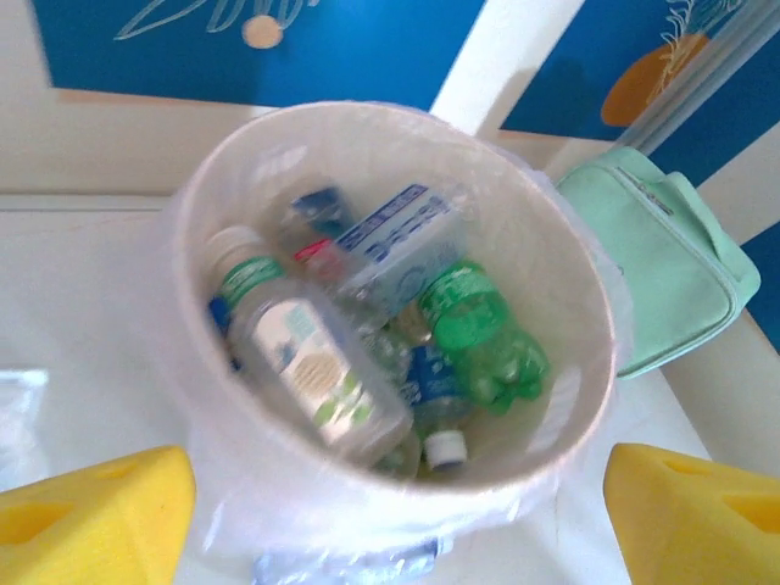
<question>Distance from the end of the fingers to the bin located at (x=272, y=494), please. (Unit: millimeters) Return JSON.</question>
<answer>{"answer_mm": 159}</answer>
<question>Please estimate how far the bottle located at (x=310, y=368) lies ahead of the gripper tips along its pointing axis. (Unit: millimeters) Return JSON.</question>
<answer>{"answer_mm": 130}</answer>
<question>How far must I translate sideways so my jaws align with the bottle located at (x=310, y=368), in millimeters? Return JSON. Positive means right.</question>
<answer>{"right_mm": -43}</answer>
